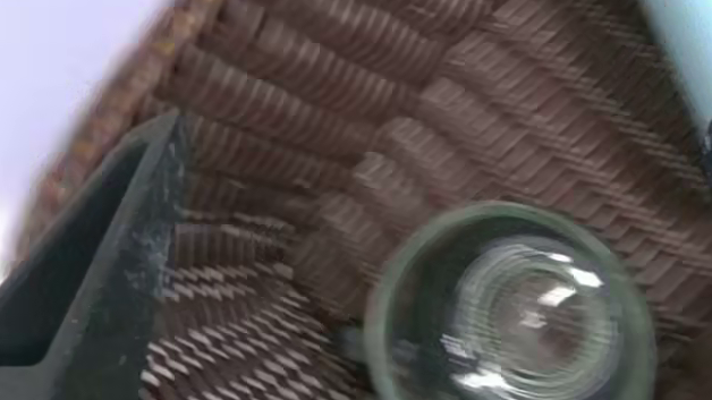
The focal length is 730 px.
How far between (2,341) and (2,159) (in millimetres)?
165

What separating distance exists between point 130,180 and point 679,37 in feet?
0.441

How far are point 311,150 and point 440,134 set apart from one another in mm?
48

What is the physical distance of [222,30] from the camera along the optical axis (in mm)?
204

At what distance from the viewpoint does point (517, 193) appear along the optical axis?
0.829 feet

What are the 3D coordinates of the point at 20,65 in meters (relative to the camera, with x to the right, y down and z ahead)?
(-0.097, -0.040, 0.216)

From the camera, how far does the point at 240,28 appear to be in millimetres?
207

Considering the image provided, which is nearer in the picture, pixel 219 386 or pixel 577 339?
pixel 577 339

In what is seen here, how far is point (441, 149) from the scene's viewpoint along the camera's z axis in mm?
267

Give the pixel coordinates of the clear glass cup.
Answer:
(511, 348)

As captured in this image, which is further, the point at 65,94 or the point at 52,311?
the point at 65,94

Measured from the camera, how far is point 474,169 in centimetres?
26.1

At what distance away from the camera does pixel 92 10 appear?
0.687 ft

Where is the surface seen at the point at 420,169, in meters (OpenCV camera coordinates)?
(0.024, -0.012, 0.270)

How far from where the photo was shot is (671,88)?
0.766 feet

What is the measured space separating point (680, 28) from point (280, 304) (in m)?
0.180

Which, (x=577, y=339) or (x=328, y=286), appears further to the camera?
(x=328, y=286)

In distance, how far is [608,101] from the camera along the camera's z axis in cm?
24.1
